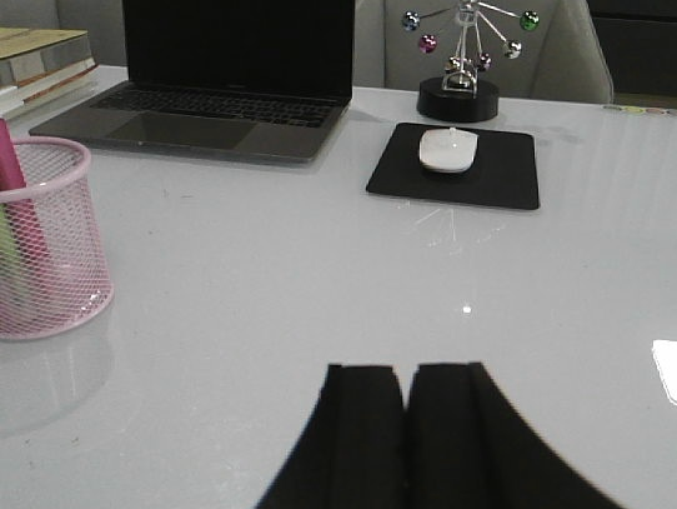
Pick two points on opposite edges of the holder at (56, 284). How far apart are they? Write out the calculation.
Physical size: about 12.3 cm
Edges: (56, 139), (56, 333)
Size in the image = 333 - 139 = 194 px
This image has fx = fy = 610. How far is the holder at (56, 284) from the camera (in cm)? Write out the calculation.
Distance from the camera = focal length * physical size / size in the image = 610 * 12.3 / 194 = 38.7 cm
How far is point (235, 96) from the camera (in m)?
0.78
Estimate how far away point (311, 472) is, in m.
0.08
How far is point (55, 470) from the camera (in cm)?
29.6
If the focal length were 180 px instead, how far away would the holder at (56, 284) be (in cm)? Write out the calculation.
Distance from the camera = focal length * physical size / size in the image = 180 * 12.3 / 194 = 11.4 cm
